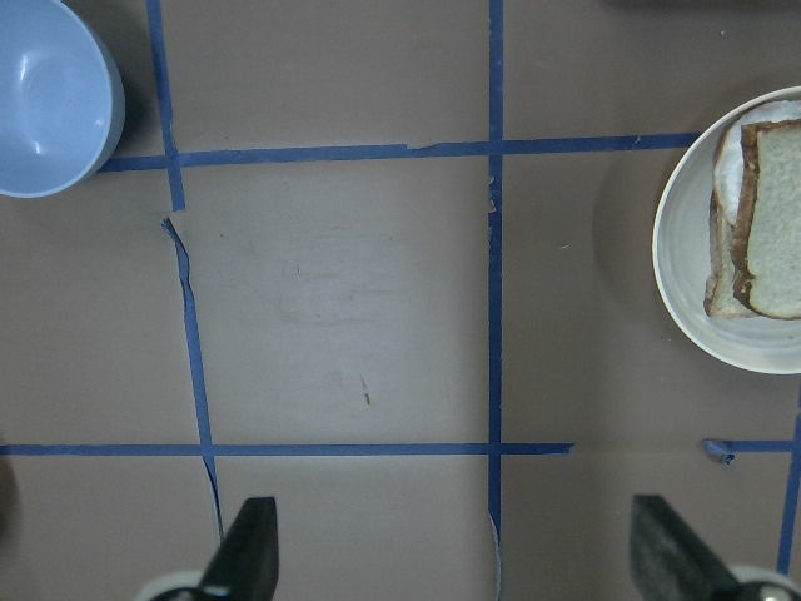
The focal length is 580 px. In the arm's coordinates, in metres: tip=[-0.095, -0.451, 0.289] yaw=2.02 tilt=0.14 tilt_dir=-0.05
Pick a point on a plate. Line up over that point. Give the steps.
Plate: at (764, 344)
Going straight down, the gripper lands at: (444, 290)
Error right in the image ≈ 0.243 m
Error up in the image ≈ -0.040 m
Image right, in the arm's axes = (cos(yaw), sin(yaw)) = (cos(2.02), sin(2.02)) = (-0.434, 0.901)
Image up, in the arm's axes = (-sin(yaw), cos(yaw)) = (-0.901, -0.434)
Move = error right × image right + error up × image up = 0.243 × (-0.434, 0.901) + (-0.040) × (-0.901, -0.434) = (-0.069, 0.236) m
New position = tip + move = (-0.095, -0.451) + (-0.069, 0.236) = (-0.164, -0.215) m
Length of the move = √((-0.069)² + 0.236²) = 0.246 m
Lined up already (within 0.02 m)? 0.246 ≥ 0.02, so no
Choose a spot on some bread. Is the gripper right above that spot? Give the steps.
Bread: at (766, 243)
Going straight down, the gripper lands at: (444, 290)
Error right in the image ≈ 0.215 m
Error up in the image ≈ 0.042 m
Image right, in the arm's axes = (cos(yaw), sin(yaw)) = (cos(2.02), sin(2.02)) = (-0.434, 0.901)
Image up, in the arm's axes = (-sin(yaw), cos(yaw)) = (-0.901, -0.434)
Move = error right × image right + error up × image up = 0.215 × (-0.434, 0.901) + 0.042 × (-0.901, -0.434) = (-0.131, 0.175) m
New position = tip + move = (-0.095, -0.451) + (-0.131, 0.175) = (-0.226, -0.276) m
Length of the move = √((-0.131)² + 0.175²) = 0.219 m
Lined up (within 0.02 m)? 0.219 ≥ 0.02, so no
